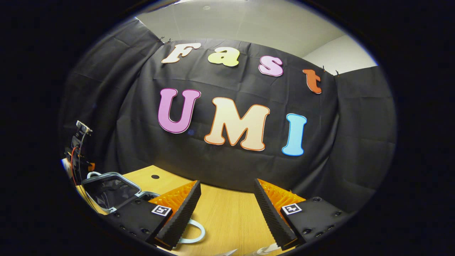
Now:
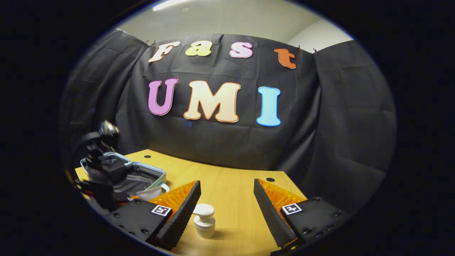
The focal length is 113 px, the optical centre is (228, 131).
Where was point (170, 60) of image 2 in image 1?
[188, 65]
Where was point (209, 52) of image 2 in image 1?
[236, 62]
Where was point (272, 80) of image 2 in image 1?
[299, 106]
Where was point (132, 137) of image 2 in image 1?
[135, 149]
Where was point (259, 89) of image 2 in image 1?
[288, 115]
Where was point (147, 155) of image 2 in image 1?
[154, 175]
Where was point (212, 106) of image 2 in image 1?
[239, 131]
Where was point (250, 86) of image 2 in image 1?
[279, 111]
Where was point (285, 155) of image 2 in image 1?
[299, 181]
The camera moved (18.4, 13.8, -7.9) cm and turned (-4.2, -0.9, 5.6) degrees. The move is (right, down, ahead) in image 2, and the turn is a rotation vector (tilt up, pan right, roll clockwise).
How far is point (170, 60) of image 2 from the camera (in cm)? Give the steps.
Match in image 1: (188, 65)
Lens distortion: too large to triangulate
Depth ≈ 75.8 cm
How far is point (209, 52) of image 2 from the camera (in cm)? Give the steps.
Match in image 1: (236, 62)
Lens distortion: too large to triangulate
Depth ≈ 77.6 cm
